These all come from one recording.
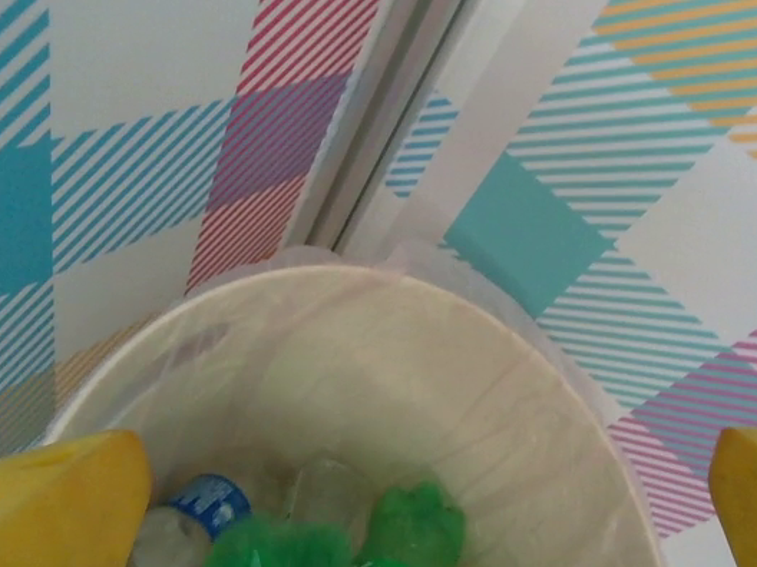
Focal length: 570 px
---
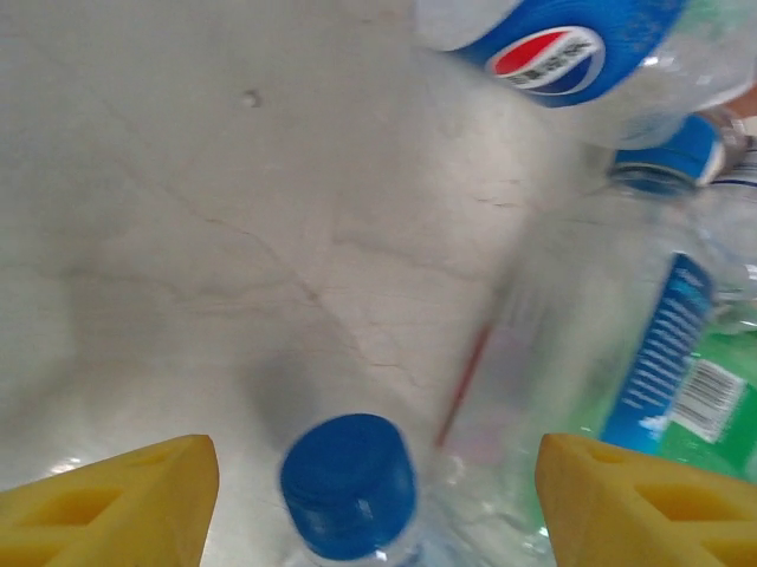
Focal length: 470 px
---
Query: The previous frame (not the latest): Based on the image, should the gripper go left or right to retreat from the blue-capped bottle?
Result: right
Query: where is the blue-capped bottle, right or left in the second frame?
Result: right
